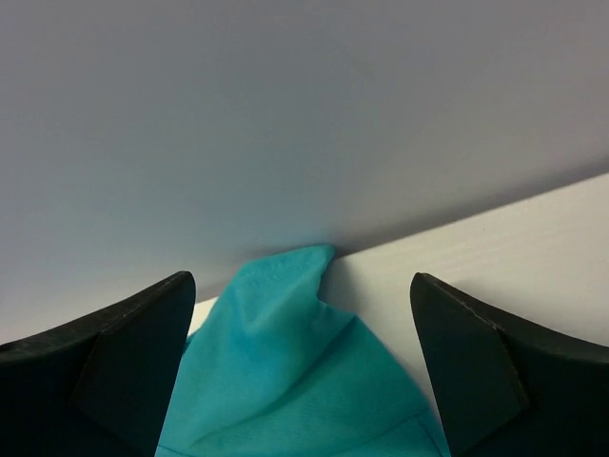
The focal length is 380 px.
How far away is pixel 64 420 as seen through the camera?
7.0cm

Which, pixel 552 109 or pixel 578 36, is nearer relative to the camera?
pixel 578 36

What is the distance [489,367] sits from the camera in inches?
3.27

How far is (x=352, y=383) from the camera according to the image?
0.162 meters

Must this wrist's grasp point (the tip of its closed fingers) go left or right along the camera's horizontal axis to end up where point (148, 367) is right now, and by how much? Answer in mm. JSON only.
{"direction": "left", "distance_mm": 41}

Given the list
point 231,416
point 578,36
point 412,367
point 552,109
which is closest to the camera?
point 578,36

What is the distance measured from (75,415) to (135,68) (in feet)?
0.294

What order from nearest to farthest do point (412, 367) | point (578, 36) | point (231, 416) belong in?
point (578, 36) → point (412, 367) → point (231, 416)

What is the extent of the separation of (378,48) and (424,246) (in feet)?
0.316

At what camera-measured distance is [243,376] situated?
0.187m

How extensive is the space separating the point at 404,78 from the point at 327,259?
0.106 m

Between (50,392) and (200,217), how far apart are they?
12.2 cm

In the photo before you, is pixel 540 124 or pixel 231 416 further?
pixel 231 416

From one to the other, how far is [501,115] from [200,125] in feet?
0.335

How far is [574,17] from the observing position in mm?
95

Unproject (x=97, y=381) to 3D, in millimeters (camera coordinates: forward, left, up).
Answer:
(81, 45, -34)

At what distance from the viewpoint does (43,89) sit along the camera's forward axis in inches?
4.50

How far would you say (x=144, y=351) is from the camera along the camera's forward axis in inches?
4.08

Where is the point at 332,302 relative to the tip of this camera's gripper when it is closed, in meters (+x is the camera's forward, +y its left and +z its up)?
(0.041, -0.018, -0.019)

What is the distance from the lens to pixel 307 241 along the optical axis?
206 millimetres

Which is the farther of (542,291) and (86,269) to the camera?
(86,269)

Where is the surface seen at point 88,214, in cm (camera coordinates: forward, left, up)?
(18.0, 10.4, 0.6)

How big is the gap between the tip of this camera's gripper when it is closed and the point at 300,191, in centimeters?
3.8

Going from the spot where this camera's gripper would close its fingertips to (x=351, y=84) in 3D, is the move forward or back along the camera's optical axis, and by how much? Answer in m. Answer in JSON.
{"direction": "back", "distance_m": 0.036}

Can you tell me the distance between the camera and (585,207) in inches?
5.36

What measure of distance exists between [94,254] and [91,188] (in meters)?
0.077

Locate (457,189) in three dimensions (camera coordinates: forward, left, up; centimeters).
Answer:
(16.4, -6.8, 1.6)
